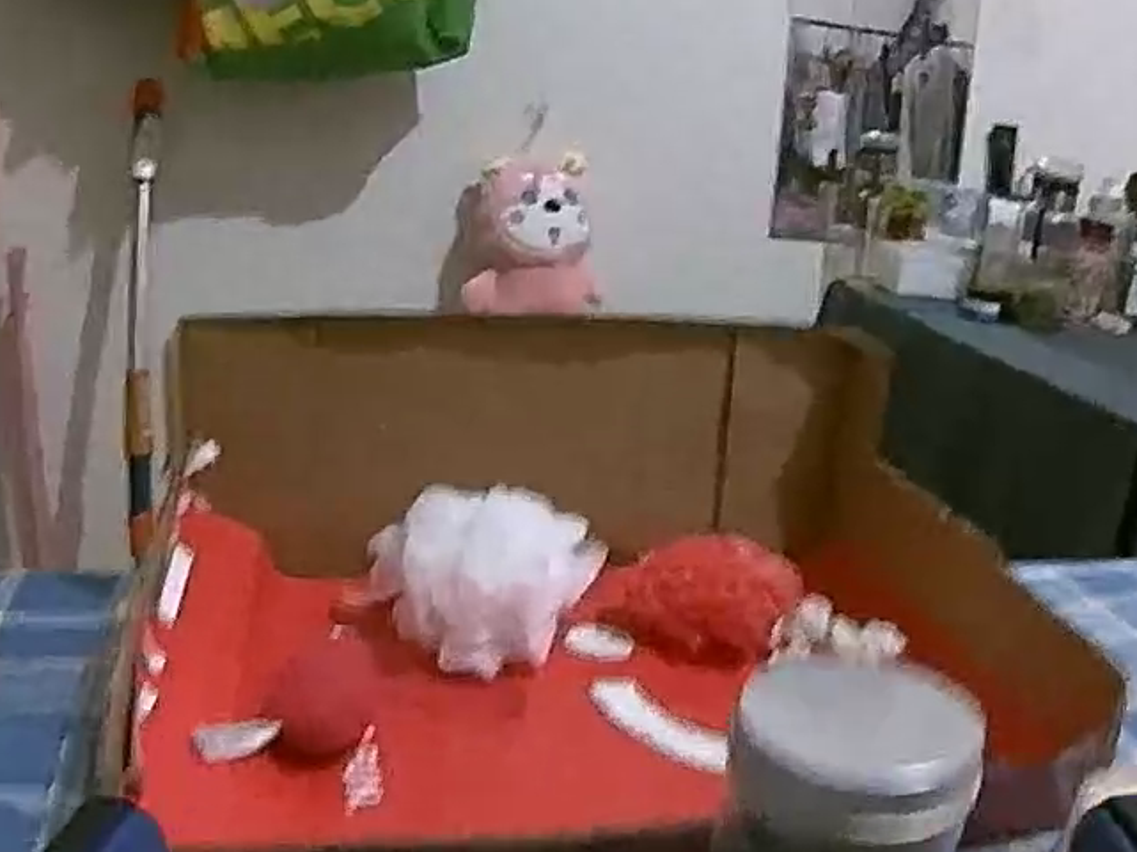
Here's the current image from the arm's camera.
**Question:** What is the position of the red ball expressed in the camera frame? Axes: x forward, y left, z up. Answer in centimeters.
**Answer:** 39.4, 11.0, -8.0

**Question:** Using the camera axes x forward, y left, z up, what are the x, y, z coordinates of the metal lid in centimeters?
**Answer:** 23.0, -5.3, -5.2

